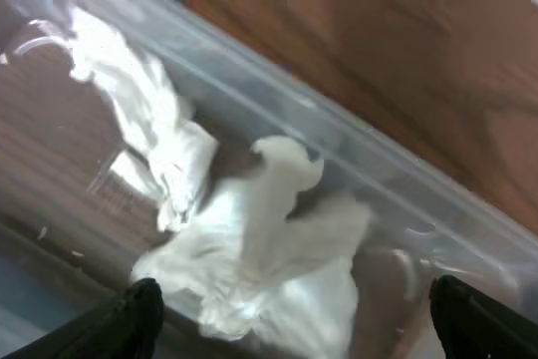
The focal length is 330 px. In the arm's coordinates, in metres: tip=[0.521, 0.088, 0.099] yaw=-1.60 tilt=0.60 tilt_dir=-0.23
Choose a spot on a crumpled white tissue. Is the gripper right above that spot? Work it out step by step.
Crumpled white tissue: at (263, 239)
Spot straight below the gripper: (274, 266)
Offset right in the image ≈ -0.005 m
Offset up in the image ≈ 0.013 m
Image right, in the arm's axes = (cos(yaw), sin(yaw)) = (cos(-1.60), sin(-1.60)) = (-0.029, -1.000)
Image up, in the arm's axes = (-sin(yaw), cos(yaw)) = (1.000, -0.029)
Move = offset right × image right + offset up × image up = -0.005 × (-0.029, -1.000) + 0.013 × (1.000, -0.029) = (0.013, 0.005) m
New position = tip + move = (0.521, 0.088) + (0.013, 0.005) = (0.534, 0.093) m
Distance to move = √(0.013² + 0.005²) = 0.014 m
Lined up (within 0.02 m)? 0.014 < 0.02, so yes
